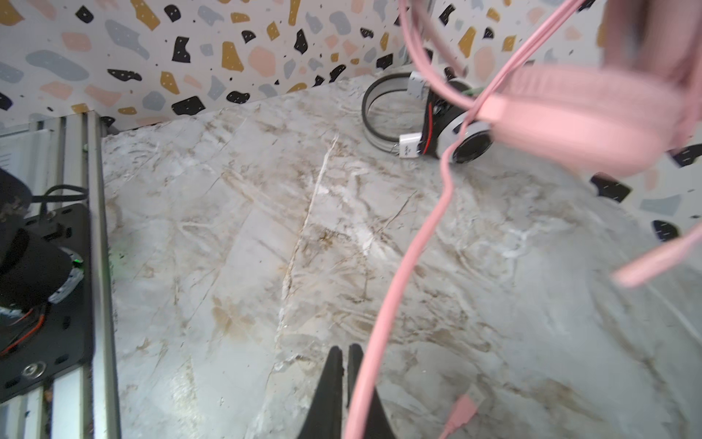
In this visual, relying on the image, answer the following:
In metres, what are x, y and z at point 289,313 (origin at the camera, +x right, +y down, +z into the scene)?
(-0.064, 0.102, 0.280)

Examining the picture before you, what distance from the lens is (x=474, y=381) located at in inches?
10.20

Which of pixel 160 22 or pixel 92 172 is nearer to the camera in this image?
pixel 92 172

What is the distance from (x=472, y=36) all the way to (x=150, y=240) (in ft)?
2.335

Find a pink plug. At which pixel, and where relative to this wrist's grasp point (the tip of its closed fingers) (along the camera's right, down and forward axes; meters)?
(463,414), offset (0.117, 0.131, 0.147)

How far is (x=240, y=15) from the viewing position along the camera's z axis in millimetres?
453

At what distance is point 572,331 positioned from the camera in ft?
0.972

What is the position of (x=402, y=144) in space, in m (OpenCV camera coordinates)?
(0.092, -0.110, 0.401)

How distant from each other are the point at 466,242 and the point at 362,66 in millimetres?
523

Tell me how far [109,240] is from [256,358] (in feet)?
0.784

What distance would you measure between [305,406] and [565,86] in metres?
0.307

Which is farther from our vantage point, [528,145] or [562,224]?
[562,224]

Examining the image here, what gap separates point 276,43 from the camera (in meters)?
0.515

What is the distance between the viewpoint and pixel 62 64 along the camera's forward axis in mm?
383

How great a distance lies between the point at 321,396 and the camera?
0.224 feet

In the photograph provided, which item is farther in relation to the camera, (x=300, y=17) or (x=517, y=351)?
(x=300, y=17)

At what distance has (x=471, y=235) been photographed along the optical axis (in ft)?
1.183

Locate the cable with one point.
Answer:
[410,266]

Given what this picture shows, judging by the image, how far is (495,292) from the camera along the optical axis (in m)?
0.315
